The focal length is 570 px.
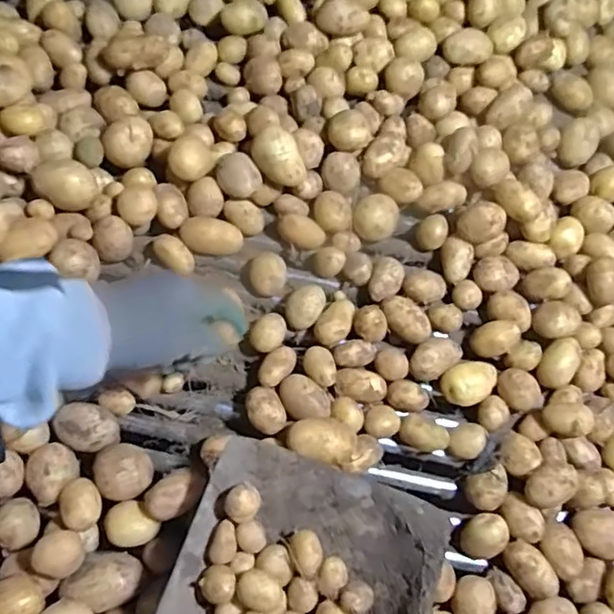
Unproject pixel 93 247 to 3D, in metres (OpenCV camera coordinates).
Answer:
(-0.214, -0.060, 0.570)

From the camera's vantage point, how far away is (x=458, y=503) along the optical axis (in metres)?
0.565

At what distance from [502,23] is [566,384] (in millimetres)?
434

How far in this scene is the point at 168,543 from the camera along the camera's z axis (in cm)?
49.6

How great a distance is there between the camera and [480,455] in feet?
1.823

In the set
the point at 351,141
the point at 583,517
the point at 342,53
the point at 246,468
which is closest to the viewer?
the point at 246,468

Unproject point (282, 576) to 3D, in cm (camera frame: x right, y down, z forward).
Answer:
(-1.9, 20.8, 43.9)

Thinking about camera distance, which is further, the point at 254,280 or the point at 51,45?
the point at 51,45

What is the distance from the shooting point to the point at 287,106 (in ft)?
2.169

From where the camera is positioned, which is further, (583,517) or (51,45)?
(51,45)

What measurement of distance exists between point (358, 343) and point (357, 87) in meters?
0.313

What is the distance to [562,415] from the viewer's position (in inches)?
21.66

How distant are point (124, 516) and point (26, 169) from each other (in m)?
0.338

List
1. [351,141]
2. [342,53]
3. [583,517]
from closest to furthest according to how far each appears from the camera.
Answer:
[583,517] → [351,141] → [342,53]

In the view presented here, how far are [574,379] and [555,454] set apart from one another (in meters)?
0.088

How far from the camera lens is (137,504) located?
1.645 ft

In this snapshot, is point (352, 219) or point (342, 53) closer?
point (352, 219)

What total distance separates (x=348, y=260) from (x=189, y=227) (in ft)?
0.560

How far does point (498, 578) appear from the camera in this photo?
52.2 centimetres

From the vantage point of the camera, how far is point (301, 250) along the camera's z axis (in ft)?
2.040

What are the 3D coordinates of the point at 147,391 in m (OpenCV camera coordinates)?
(-0.153, 0.081, 0.546)

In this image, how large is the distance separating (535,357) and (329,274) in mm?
228

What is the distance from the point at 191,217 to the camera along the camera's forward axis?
601mm
